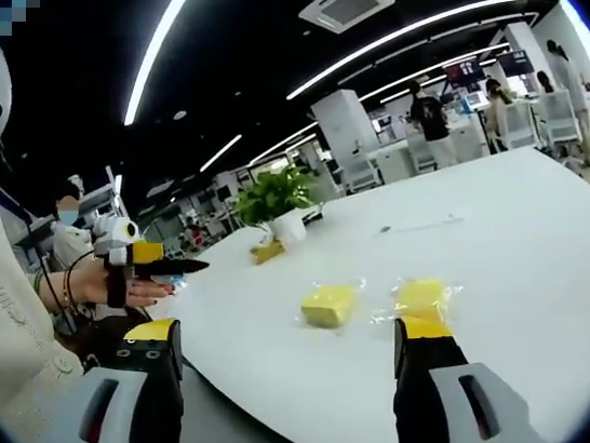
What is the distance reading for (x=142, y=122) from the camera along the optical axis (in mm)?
2664

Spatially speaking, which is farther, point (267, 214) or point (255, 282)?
point (267, 214)

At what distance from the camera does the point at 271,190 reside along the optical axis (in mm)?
930

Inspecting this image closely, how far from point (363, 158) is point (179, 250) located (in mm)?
5108

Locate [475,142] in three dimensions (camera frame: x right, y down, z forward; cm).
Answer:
(238.7, -103.7, 215.6)

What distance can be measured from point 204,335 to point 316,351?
13.82 inches

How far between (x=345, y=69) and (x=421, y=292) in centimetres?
541.7

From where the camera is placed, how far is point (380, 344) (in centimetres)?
28.9

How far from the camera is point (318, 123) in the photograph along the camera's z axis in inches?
224.62

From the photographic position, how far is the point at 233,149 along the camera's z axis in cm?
564.5

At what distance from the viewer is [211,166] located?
570.2cm

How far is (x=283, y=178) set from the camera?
3.111 ft

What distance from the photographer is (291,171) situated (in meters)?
0.976

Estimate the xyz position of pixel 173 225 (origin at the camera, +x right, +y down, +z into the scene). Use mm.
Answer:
(-3397, 105, 5748)

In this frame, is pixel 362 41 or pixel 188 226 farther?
pixel 188 226

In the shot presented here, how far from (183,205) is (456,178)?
634.8cm

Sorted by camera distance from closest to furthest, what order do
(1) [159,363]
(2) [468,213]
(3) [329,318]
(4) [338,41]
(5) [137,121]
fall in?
1. (1) [159,363]
2. (3) [329,318]
3. (2) [468,213]
4. (5) [137,121]
5. (4) [338,41]

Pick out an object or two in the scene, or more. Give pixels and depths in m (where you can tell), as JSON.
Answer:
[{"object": "white counter", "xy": [545, 247]}, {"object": "potted plant", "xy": [281, 206], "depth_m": 0.936}, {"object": "white table", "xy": [545, 291]}]
